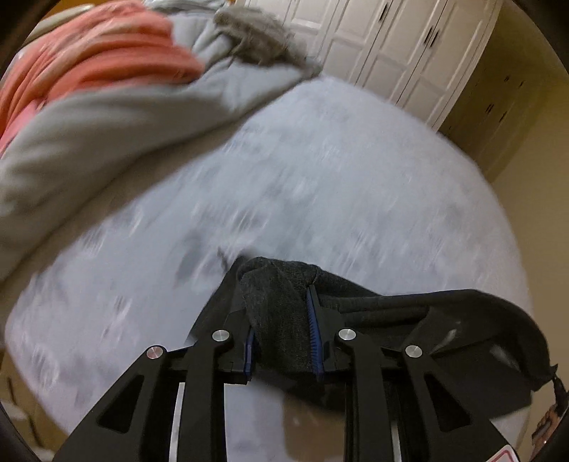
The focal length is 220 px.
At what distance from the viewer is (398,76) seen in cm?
127.1

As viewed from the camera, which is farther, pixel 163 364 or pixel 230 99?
pixel 230 99

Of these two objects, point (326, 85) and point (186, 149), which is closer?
point (186, 149)

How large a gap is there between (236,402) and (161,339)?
0.323 ft

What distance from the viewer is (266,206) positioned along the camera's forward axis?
12.67 inches

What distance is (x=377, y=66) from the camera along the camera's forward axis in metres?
1.28

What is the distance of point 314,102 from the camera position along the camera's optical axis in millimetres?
651

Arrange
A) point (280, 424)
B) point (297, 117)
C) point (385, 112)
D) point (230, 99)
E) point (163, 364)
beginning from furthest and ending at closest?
point (385, 112) → point (297, 117) → point (230, 99) → point (280, 424) → point (163, 364)

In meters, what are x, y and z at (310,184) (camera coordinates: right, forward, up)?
(0.044, 0.379, 0.096)

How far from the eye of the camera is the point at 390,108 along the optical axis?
94.1 centimetres

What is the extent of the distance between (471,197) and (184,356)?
0.95 m

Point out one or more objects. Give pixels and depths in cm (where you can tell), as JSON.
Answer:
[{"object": "grey duvet", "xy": [125, 135], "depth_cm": 23.5}, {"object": "grey garment", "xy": [260, 28]}, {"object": "dark grey pants", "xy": [462, 320]}, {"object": "orange striped cloth", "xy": [89, 53]}]

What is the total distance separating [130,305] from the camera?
0.623ft

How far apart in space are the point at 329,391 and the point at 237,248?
0.20m

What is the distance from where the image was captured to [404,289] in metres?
0.29

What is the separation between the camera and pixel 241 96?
457 mm

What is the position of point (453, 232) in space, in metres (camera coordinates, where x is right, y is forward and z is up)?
(0.410, 0.423, 0.014)

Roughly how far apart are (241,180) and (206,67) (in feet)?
1.62
